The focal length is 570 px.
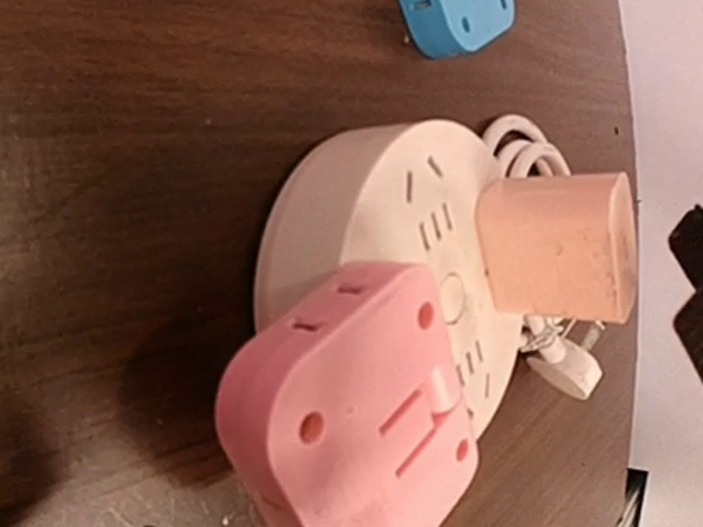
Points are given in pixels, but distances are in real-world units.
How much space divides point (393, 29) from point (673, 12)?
0.43 m

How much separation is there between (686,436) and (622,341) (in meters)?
0.18

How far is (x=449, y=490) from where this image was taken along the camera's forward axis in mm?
129

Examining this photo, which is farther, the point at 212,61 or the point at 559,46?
the point at 559,46

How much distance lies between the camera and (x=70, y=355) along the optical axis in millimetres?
104

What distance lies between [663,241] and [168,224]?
49.1 centimetres

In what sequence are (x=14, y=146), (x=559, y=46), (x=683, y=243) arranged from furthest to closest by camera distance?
1. (x=559, y=46)
2. (x=683, y=243)
3. (x=14, y=146)

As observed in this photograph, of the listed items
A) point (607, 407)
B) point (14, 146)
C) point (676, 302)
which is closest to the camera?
point (14, 146)

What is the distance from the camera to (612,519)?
0.47 metres

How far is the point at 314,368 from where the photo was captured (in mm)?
94

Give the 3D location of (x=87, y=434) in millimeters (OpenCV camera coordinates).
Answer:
(-55, 36, 107)

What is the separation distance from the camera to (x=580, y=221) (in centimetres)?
14.7

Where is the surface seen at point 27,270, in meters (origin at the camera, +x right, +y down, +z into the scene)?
(-0.062, 0.001, 0.097)

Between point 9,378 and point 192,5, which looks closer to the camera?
point 9,378

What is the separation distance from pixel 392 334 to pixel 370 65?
100 mm

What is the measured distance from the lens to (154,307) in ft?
0.39

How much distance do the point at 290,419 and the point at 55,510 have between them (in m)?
0.06

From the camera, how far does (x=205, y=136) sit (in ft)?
0.42

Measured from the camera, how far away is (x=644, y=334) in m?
0.50

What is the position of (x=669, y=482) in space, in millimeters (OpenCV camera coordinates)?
(352, 240, 530)

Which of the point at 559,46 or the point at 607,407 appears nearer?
the point at 559,46

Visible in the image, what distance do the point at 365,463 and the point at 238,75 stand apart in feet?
0.31

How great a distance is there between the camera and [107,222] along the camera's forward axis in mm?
110
